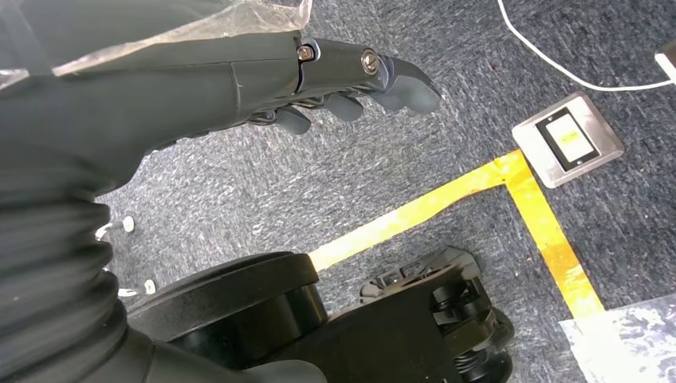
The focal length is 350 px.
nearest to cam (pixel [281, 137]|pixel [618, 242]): pixel [618, 242]
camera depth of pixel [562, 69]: 536mm
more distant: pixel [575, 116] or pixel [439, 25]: pixel [439, 25]
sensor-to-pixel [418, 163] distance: 644mm
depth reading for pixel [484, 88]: 595mm
